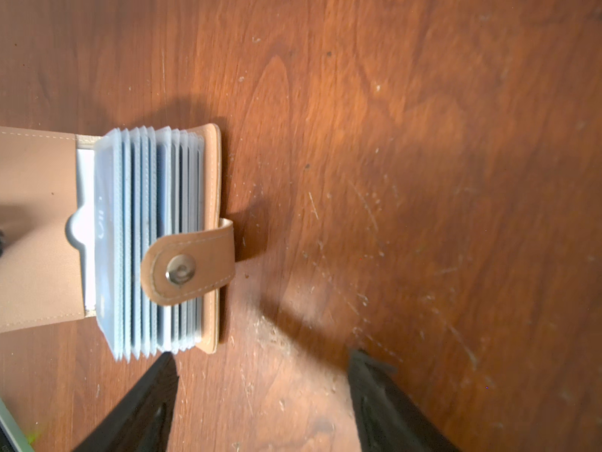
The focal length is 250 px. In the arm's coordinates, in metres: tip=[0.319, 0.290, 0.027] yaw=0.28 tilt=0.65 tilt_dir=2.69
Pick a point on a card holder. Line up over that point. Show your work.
Card holder: pixel (2, 179)
Where the gripper would land: (285, 346)
Offset right in the image: about -0.120 m
Offset up in the image: about 0.067 m
Image right, in the arm's axes = (cos(yaw), sin(yaw)) = (cos(0.28), sin(0.28)) = (0.961, 0.276)
Image up, in the arm's axes = (-sin(yaw), cos(yaw)) = (-0.276, 0.961)
Move = offset right * image right + offset up * image up = -0.120 * (0.961, 0.276) + 0.067 * (-0.276, 0.961) = (-0.134, 0.031) m
New position = tip + move = (0.319, 0.290) + (-0.134, 0.031) = (0.185, 0.321) m
Distance to move = sqrt((-0.134)^2 + 0.031^2) = 0.138 m
Lined up before moving (within 0.02 m)? 0.138 >= 0.02, so no
